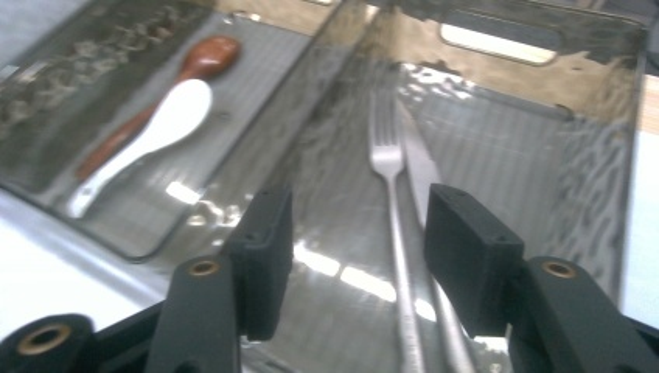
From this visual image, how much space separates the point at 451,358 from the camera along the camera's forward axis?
187mm

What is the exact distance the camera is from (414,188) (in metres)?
0.23

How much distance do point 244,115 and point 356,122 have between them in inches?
3.70

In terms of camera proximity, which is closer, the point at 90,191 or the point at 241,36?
the point at 90,191

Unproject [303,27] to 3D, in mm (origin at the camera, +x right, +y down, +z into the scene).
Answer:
(-24, -154, 325)

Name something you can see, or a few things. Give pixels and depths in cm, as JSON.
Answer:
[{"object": "knife", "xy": [418, 167], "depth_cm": 24.1}, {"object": "fork", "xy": [392, 216], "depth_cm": 22.9}]

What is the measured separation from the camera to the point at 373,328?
0.20m

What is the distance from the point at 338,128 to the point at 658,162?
0.756 ft

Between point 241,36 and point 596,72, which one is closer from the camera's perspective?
point 596,72

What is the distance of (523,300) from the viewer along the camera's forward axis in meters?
0.07

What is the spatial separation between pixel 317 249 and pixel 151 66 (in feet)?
0.74

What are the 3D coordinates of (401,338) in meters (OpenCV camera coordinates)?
(0.042, 0.087, 0.193)

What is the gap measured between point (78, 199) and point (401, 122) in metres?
0.24

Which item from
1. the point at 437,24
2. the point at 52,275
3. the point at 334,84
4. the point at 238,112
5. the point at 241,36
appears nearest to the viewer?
the point at 334,84

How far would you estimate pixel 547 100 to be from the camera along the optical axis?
0.868ft

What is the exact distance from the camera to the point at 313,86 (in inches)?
9.25

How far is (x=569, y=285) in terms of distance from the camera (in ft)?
0.20

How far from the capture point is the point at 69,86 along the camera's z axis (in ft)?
0.79
